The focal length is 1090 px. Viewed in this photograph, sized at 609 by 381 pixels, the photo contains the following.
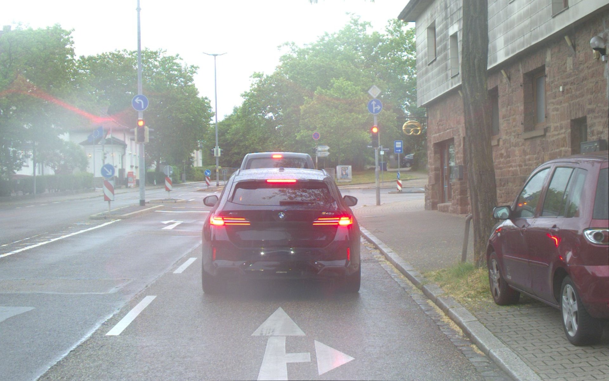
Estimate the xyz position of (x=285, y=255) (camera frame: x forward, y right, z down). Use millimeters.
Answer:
(12133, -191, 763)

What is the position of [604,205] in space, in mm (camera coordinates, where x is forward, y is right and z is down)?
(8217, 2280, 145)

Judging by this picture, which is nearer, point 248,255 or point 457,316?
point 457,316

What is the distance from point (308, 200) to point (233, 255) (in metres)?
1.03

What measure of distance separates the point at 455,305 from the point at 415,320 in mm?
737

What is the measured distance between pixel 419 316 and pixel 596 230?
3.35m

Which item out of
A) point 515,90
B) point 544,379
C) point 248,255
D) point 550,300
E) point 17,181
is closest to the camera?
point 544,379

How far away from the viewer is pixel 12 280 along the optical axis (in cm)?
1431

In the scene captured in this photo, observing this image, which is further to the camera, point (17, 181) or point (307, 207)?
point (17, 181)

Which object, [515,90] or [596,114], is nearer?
[596,114]

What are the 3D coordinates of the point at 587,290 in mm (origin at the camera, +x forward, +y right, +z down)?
(8257, 2166, 779)

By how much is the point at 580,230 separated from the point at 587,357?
95cm

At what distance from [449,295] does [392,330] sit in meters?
2.24

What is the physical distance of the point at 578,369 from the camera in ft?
26.3

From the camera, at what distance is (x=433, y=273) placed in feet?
47.5

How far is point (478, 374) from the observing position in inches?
316

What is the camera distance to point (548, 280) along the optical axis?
27.5 feet

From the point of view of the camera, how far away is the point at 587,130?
19032 mm

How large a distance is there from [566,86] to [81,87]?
49040mm

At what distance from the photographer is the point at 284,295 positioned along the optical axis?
1220cm

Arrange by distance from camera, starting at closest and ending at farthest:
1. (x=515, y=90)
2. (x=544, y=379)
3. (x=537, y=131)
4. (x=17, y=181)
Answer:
(x=544, y=379), (x=537, y=131), (x=515, y=90), (x=17, y=181)

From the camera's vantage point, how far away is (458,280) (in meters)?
13.1

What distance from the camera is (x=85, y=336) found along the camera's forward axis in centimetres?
973
